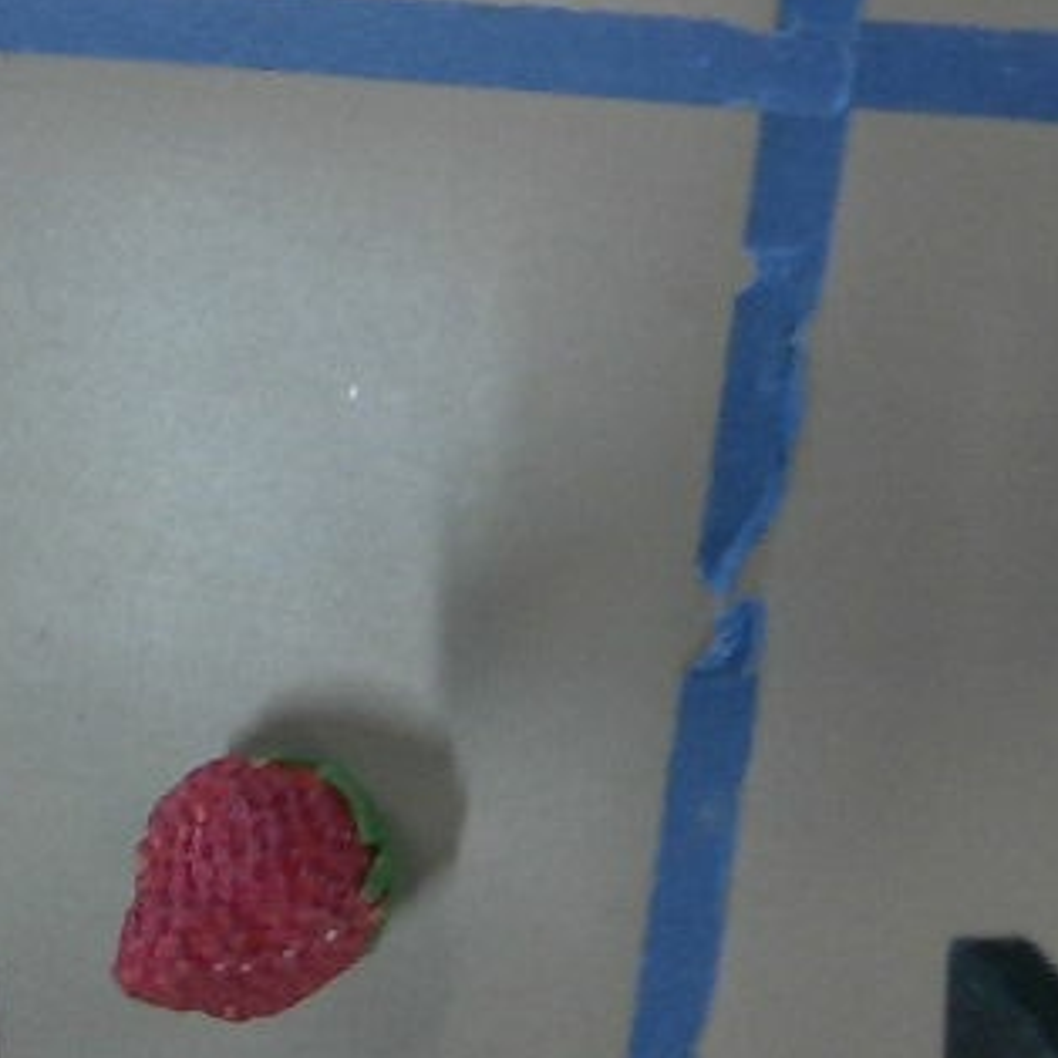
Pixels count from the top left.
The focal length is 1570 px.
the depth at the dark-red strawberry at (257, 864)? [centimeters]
18.6
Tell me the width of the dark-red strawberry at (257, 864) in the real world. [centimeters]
3.1
